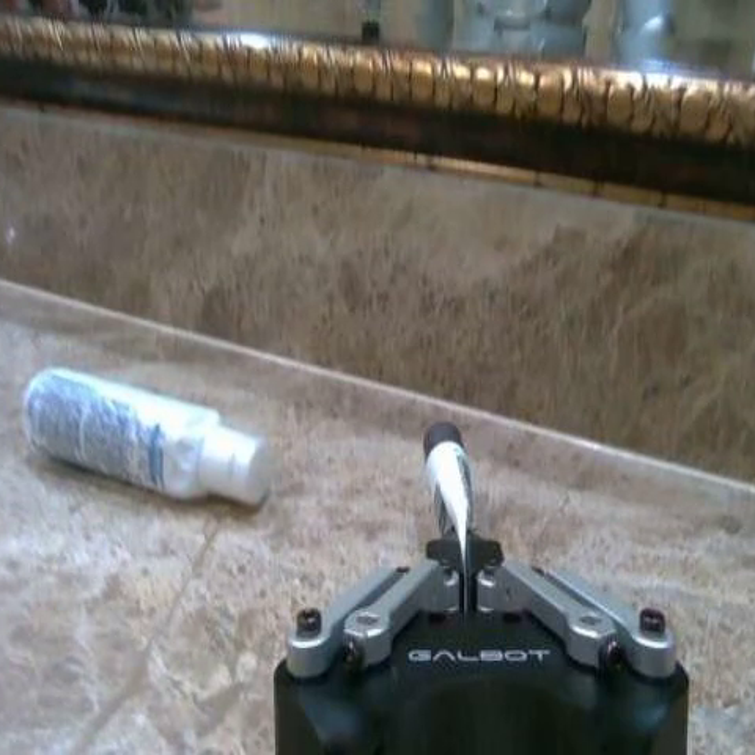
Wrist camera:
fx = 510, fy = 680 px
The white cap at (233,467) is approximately 1.4 inches in width.
